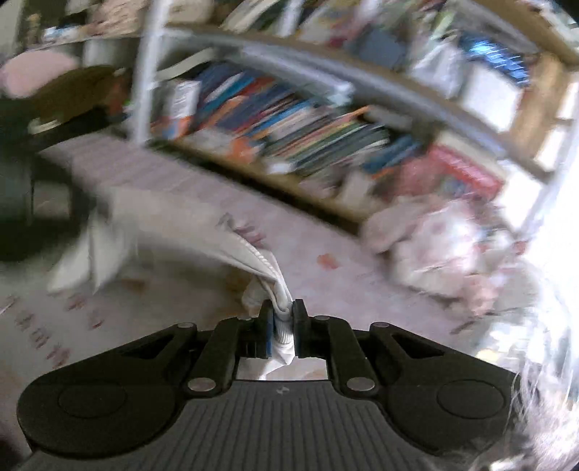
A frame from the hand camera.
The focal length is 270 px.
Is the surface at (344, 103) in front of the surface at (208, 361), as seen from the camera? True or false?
false

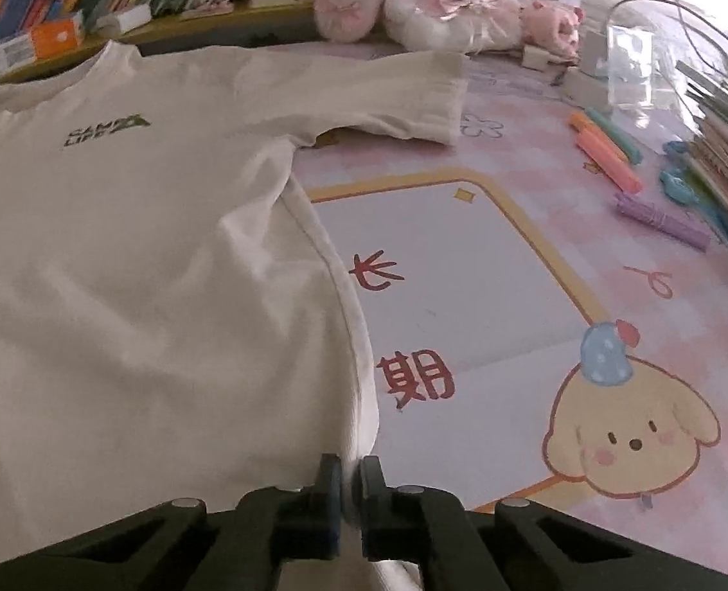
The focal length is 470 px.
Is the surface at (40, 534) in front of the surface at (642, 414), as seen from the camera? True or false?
true

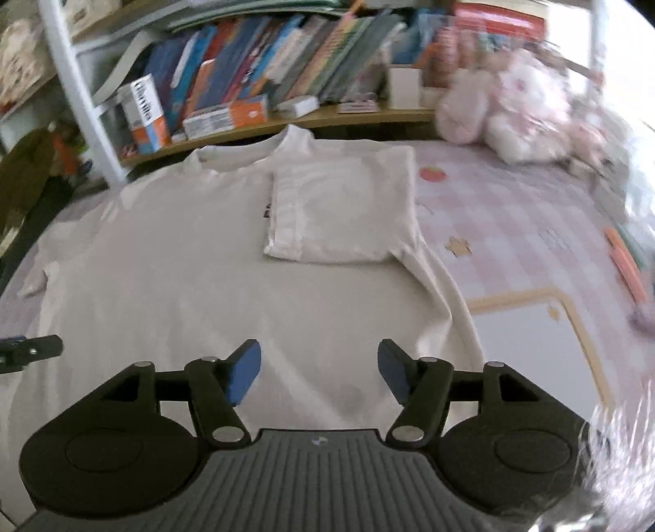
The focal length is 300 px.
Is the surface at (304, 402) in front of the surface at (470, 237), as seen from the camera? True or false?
true

